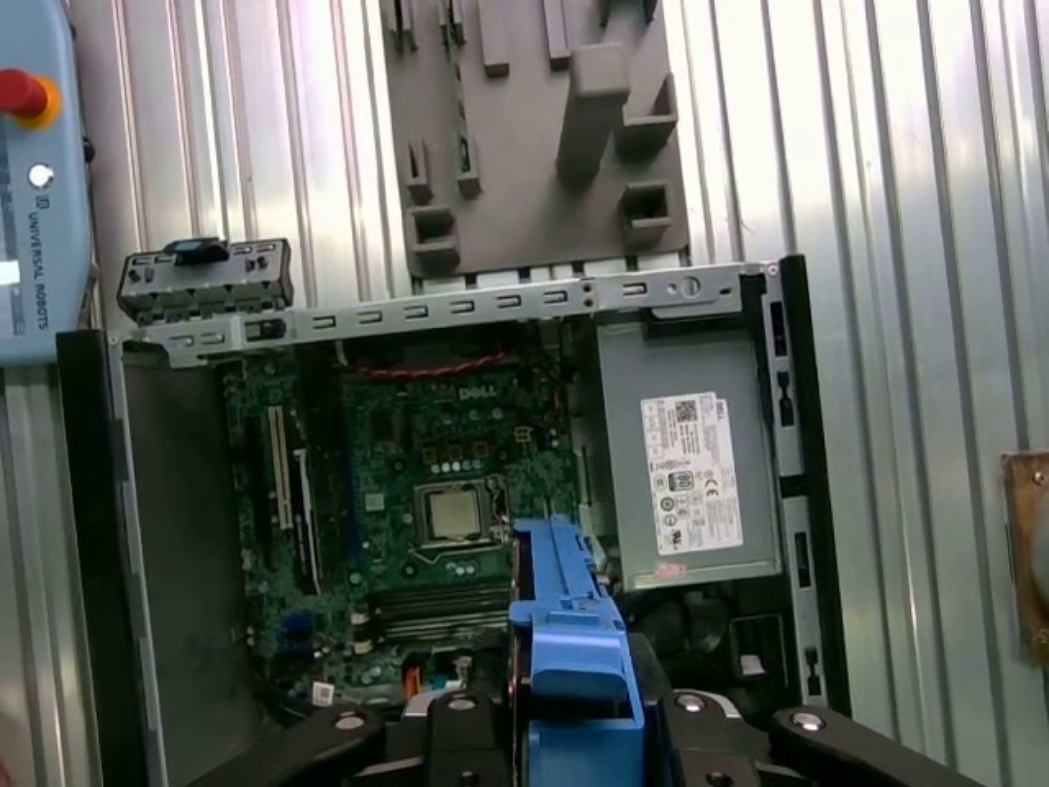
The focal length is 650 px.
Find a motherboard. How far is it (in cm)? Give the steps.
Pixel: (384, 479)
Edges: (239, 537), (575, 505)
Size in the image = sqrt((575 - 239)**2 + (537 - 505)**2) = 338 px
Physical size ~ 23.9 cm
Distance from the camera = focal length * physical size / size in the image = 650 * 23.9 / 338 = 46.0 cm
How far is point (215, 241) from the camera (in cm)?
34.1
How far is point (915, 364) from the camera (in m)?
0.481
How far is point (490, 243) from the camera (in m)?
0.471
